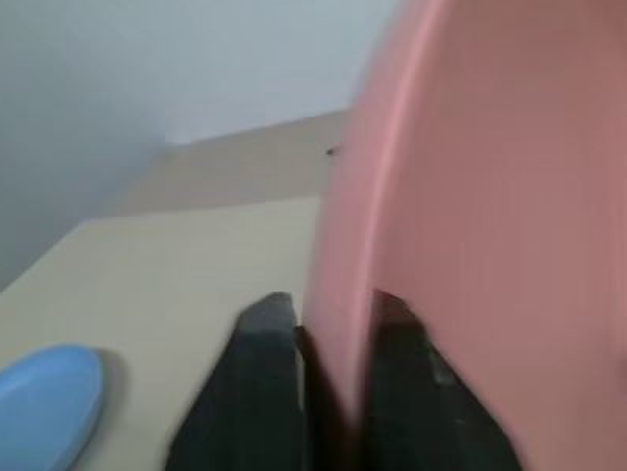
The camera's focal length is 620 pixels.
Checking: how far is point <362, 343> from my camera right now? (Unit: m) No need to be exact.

0.07

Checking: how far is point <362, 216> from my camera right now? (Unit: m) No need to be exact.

0.07

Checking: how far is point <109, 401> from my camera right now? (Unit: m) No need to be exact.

0.47

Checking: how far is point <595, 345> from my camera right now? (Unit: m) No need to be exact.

0.19

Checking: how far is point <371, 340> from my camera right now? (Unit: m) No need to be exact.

0.07

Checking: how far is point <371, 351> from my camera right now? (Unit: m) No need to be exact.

0.07

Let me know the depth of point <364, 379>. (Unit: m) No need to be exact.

0.07

